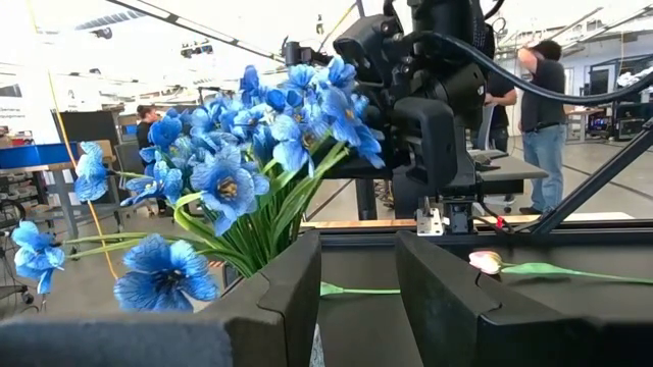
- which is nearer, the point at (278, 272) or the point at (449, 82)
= point at (278, 272)
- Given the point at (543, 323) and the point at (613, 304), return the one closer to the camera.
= point at (543, 323)
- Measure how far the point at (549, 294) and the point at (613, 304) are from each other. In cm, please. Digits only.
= 7
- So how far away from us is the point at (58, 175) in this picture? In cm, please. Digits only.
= 330
